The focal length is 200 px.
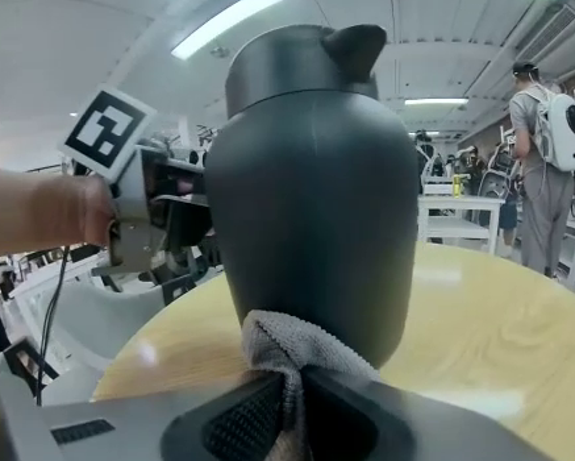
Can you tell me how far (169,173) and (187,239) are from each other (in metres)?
0.074

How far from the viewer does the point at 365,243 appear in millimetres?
83

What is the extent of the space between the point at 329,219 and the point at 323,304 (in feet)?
0.128

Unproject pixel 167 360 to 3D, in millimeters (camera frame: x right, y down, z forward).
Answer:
(-124, 125, 158)

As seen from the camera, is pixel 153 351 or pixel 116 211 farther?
pixel 153 351

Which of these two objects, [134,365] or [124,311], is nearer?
[134,365]

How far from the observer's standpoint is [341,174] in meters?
0.078

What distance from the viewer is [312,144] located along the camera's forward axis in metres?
0.077

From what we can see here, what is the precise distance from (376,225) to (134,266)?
199mm

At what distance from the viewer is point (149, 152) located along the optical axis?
0.144 meters

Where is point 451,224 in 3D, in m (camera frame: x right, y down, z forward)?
(1.194, -0.089, 1.219)

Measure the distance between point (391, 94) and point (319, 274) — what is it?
5.065 metres

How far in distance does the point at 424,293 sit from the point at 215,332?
0.878 feet

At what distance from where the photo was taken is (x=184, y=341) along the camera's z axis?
0.610 feet

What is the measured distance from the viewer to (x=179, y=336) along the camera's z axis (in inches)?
7.71

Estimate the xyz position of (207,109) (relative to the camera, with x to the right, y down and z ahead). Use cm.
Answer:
(-155.1, -239.3, 361.9)

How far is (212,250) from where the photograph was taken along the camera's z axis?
5.971 feet

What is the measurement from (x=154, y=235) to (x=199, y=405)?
0.154m

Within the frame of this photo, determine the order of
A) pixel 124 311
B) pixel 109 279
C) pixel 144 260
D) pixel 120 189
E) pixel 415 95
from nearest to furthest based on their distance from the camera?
pixel 120 189, pixel 144 260, pixel 124 311, pixel 109 279, pixel 415 95

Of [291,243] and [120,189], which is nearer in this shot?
[291,243]

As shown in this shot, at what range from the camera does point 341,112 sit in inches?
3.06

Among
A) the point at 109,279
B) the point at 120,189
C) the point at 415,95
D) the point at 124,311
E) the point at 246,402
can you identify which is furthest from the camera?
the point at 415,95

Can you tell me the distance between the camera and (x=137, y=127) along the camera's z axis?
13.1 cm
